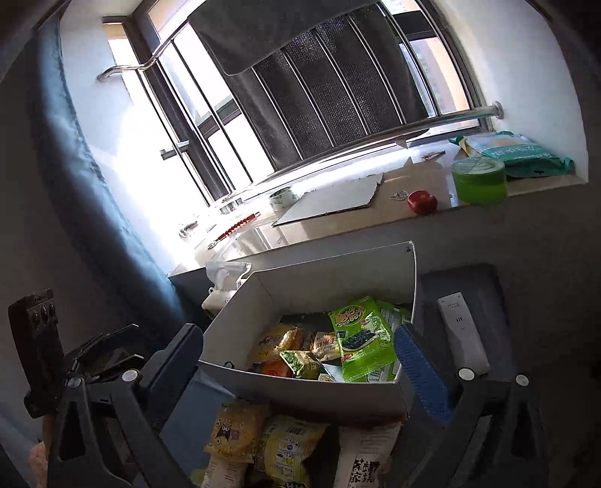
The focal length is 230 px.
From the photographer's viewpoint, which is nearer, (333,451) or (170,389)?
(170,389)

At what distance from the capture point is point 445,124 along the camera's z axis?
526 mm

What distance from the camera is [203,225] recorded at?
0.926 metres

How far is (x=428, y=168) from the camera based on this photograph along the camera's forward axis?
18.50 inches

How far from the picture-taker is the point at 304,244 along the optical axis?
0.445m

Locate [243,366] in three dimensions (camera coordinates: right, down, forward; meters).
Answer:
(-0.094, 0.192, 0.375)

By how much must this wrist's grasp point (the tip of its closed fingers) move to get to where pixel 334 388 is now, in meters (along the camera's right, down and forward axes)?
(0.032, 0.076, 0.048)

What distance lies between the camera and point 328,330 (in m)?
0.385

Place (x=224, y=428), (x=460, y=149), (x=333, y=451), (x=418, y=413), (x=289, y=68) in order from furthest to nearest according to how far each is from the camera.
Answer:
(x=289, y=68)
(x=460, y=149)
(x=224, y=428)
(x=418, y=413)
(x=333, y=451)

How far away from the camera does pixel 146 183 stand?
2.315ft

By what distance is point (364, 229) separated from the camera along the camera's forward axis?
0.383 metres

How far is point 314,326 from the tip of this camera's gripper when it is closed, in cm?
29.3

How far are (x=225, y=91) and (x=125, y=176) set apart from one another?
0.493m

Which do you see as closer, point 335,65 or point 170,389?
point 170,389

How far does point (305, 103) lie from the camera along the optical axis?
65.4 centimetres

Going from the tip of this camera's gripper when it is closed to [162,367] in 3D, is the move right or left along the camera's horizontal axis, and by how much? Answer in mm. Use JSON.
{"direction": "left", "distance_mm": 49}

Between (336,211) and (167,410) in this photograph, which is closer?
(167,410)

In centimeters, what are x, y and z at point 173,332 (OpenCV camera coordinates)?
(-40.7, 24.2, 66.3)

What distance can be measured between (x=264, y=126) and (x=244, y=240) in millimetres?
456

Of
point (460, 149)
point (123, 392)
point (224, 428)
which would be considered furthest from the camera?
point (460, 149)

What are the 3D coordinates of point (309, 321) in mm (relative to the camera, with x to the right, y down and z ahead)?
(24, 116, 425)

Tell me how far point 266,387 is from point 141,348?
3.134 ft

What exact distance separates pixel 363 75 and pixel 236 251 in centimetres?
66.3

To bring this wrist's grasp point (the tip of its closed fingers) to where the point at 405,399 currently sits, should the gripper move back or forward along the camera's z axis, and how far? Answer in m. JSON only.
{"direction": "forward", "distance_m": 0.039}

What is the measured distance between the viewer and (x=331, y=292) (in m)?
0.387

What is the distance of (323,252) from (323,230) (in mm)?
45

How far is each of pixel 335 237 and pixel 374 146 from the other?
460 millimetres
